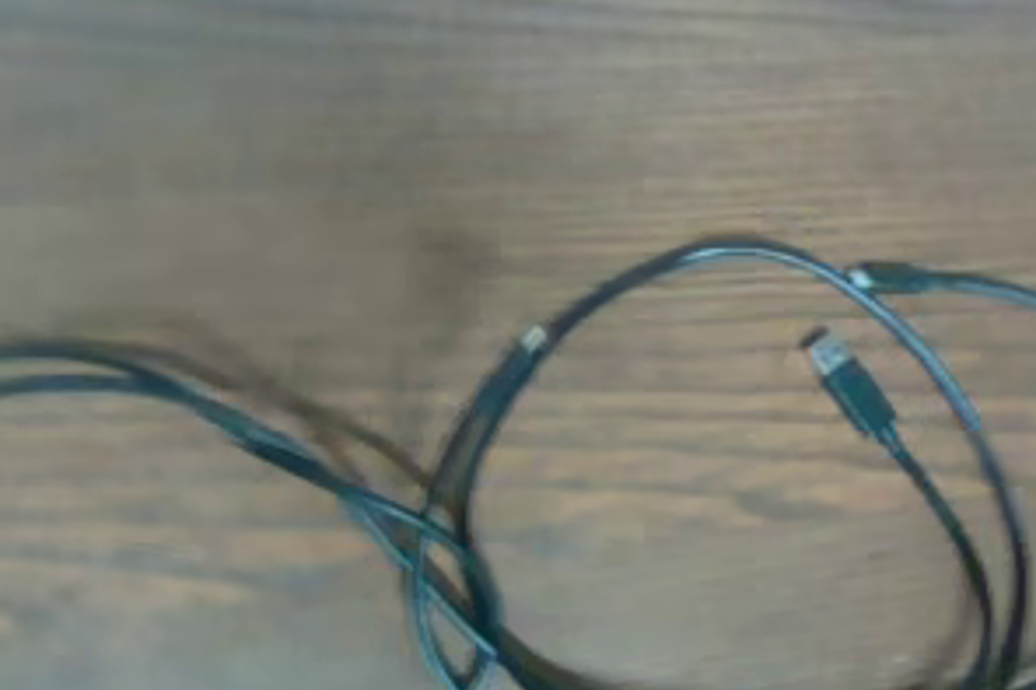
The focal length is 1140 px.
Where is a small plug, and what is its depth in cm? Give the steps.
Location: (862, 404)
Opposite edges: (811, 332), (886, 433)
Apparent size = √((886 - 811)² + (433 - 332)²) = 126 px
True size ≈ 4.6 cm
Depth = focal length · true size / apparent size = 1140 · 4.6 / 126 = 41.6 cm
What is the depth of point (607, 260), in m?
0.417
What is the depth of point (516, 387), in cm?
39.8
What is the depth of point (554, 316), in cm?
40.7
